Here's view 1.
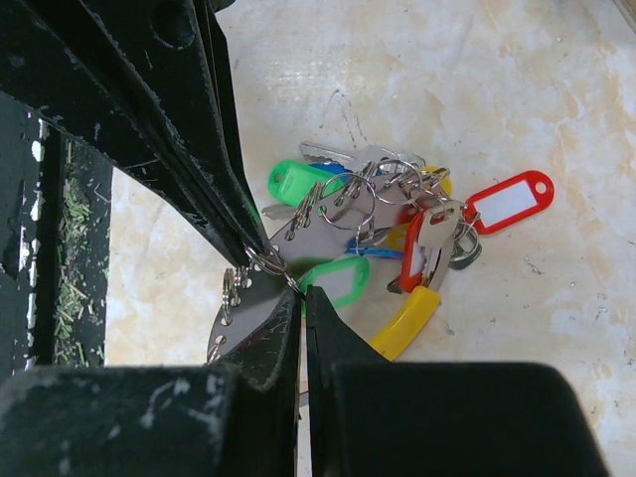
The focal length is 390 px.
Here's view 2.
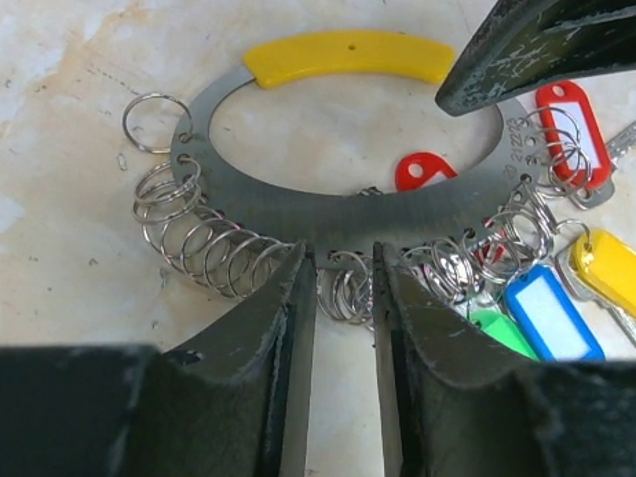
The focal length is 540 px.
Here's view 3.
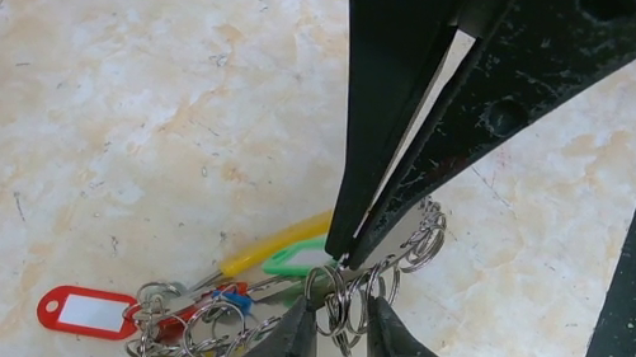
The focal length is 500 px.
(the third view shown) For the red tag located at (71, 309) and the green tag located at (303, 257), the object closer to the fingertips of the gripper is the green tag.
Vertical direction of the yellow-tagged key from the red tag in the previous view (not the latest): down
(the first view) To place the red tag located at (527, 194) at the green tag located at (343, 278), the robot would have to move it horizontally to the left in the image.
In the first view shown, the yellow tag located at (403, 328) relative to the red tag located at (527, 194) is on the left.
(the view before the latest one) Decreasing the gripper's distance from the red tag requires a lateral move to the right.
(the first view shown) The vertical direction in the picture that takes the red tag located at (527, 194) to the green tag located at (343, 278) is down.
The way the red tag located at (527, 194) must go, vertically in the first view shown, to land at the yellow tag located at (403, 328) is down.
